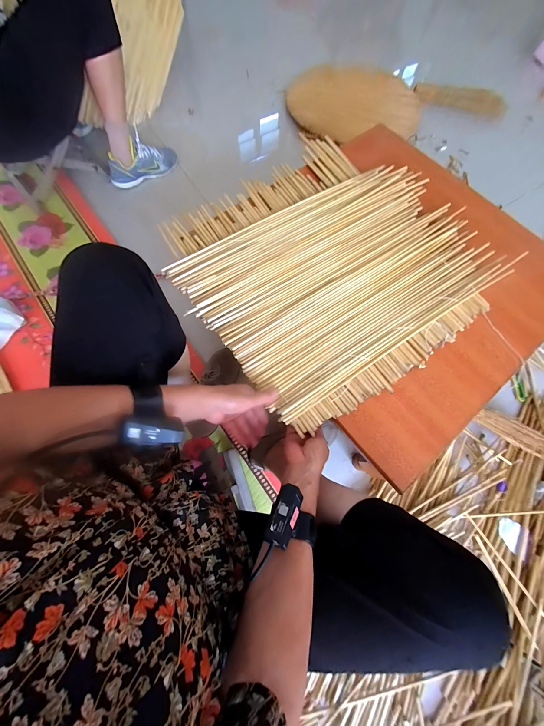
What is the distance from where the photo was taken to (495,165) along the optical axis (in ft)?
3.519

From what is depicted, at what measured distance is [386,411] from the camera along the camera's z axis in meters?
0.512

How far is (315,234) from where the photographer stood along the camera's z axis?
62.2 cm

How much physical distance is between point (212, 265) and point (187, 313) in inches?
4.98

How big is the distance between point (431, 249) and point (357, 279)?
0.197 metres

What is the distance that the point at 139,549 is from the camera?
0.720 feet

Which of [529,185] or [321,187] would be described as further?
[529,185]

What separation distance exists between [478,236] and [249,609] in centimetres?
83.0

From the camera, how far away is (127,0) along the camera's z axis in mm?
815

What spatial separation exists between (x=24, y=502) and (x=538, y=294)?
910 mm

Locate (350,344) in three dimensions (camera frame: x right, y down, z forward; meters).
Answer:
(0.155, -0.036, 0.530)

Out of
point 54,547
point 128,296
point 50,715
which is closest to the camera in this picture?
point 50,715

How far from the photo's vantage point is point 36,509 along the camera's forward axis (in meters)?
0.200

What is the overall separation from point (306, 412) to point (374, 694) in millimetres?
620

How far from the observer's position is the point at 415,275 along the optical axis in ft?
1.936

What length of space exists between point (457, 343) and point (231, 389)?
0.472 m

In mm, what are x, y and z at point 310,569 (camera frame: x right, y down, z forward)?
(47, 253, 329)

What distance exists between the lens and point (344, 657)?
32.0cm

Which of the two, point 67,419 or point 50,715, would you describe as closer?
point 50,715

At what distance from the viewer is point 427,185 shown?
2.230 ft

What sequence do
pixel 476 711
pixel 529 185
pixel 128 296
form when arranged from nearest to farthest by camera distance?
pixel 128 296, pixel 476 711, pixel 529 185

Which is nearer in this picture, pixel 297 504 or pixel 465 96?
pixel 297 504

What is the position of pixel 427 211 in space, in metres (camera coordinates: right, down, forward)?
(0.376, -0.366, 0.651)
